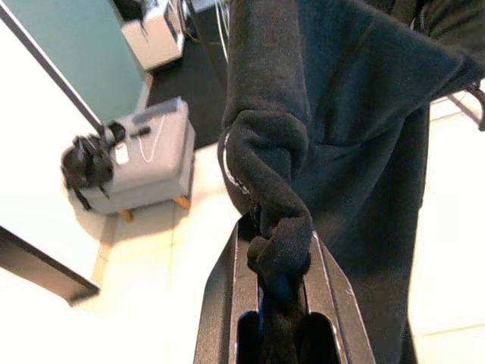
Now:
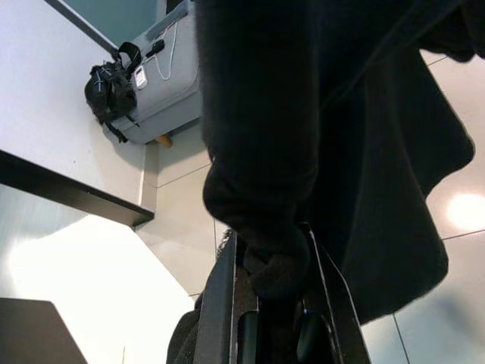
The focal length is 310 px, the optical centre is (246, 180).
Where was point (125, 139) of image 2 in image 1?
[88, 207]
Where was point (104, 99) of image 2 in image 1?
[83, 168]
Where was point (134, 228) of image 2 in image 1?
[71, 303]
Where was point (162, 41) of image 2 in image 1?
[148, 127]
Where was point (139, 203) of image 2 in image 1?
[89, 276]
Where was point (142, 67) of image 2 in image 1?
[124, 146]
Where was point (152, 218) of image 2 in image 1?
[96, 294]
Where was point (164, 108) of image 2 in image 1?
[138, 186]
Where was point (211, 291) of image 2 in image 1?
on the gripper
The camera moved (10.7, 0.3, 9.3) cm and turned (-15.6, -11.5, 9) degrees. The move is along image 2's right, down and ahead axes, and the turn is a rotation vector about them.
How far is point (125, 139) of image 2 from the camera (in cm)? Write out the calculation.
Match in image 1: (88, 207)
Lens distortion: small
Without the rotation = (88, 207) rotated by (15.6, 11.5, -9) degrees = (159, 141)
Parallax in x = 159 - 125 = 34 px
Pixels from centre = 159 - 246 = -87 px
Depth = (focal length · move right - pixels from centre · move ahead) / parallax = (310 · 10.7 - (-87) · 9.3) / 34 = (3317 - (-809.1)) / 34 = 4126.1 / 34 = 121.4 cm
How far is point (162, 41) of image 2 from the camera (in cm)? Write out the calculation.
Match in image 1: (148, 127)
Lens distortion: small
Without the rotation = (148, 127) rotated by (15.6, 11.5, -9) degrees = (194, 51)
Parallax in x = 194 - 162 = 32 px
Pixels from centre = 194 - 246 = -52 px
Depth = (focal length · move right - pixels from centre · move ahead) / parallax = (310 · 10.7 - (-52) · 9.3) / 32 = (3317 - (-483.6)) / 32 = 3800.6 / 32 = 118.8 cm
